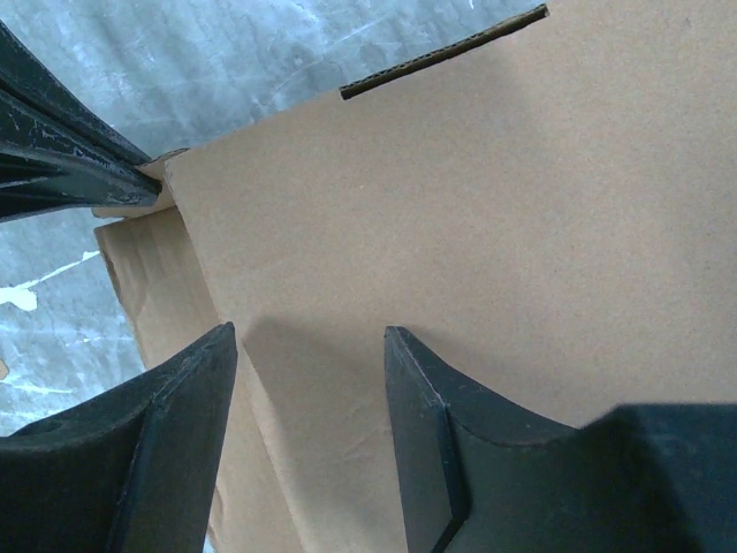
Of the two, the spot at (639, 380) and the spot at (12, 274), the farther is the spot at (12, 274).
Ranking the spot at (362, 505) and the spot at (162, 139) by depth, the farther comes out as the spot at (162, 139).
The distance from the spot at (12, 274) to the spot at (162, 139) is 0.10 metres.
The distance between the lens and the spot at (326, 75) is 0.20 metres.
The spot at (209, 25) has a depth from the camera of 0.21 metres.
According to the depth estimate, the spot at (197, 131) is 0.21 metres from the camera.
